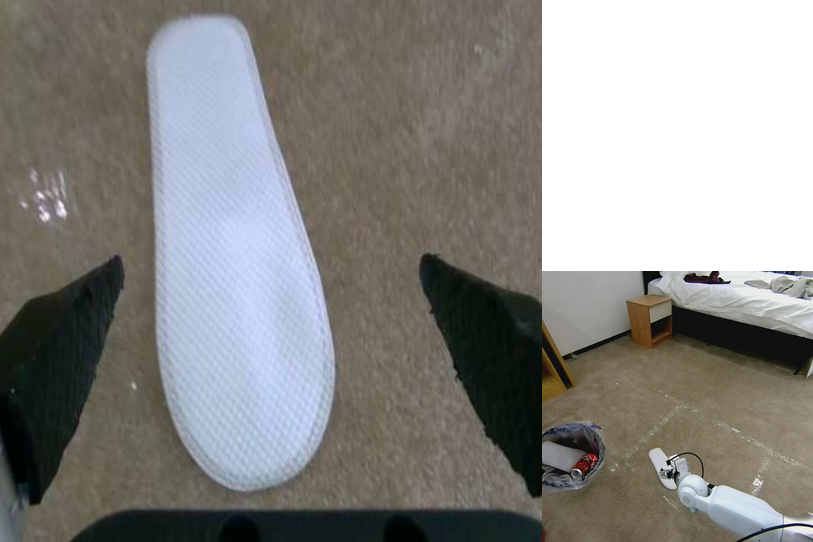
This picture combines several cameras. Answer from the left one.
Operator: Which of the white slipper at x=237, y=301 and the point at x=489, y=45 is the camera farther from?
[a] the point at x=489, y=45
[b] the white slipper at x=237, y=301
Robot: a
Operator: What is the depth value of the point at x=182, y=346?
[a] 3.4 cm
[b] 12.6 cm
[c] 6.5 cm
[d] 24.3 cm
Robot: d
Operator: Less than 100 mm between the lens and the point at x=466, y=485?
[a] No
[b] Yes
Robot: a
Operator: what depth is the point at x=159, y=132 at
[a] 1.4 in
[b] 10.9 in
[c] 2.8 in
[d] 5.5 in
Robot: b
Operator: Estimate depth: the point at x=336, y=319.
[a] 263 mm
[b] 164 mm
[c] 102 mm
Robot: a
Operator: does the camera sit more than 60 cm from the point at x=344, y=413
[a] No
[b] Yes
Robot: a
